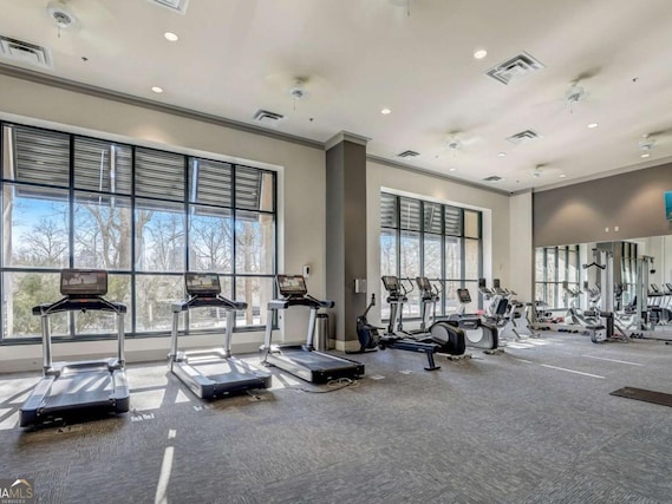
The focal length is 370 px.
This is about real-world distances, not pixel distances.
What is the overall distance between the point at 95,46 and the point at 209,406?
4.72m

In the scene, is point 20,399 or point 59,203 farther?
point 59,203

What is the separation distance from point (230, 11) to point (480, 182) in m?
8.83

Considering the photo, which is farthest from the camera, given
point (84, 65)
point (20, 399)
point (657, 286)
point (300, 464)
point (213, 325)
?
point (657, 286)

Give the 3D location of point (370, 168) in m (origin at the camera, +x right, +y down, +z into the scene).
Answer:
(0.82, -2.02, 8.96)

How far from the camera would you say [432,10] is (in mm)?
4123

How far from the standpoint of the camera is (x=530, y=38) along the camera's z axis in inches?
181

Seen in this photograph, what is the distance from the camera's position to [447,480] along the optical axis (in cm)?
251

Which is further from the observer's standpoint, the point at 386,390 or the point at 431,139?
the point at 431,139

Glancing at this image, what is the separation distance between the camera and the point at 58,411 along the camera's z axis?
341cm

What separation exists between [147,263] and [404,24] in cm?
536

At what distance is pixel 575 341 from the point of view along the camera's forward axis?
8678mm

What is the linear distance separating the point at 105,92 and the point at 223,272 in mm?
3480

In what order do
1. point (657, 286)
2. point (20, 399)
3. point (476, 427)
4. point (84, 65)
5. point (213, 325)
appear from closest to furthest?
1. point (476, 427)
2. point (20, 399)
3. point (84, 65)
4. point (213, 325)
5. point (657, 286)

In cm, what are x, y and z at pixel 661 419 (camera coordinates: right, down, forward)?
(320, 164, 365)

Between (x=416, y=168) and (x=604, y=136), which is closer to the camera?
(x=604, y=136)

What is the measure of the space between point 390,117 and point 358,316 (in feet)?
12.8

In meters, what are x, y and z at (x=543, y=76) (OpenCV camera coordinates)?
(3.03, -2.56, 5.42)

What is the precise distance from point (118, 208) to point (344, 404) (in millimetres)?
4972

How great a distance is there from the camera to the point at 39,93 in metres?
5.48

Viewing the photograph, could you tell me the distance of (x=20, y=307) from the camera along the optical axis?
18.0 ft

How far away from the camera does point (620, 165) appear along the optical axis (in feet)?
30.9

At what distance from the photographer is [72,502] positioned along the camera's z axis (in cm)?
227
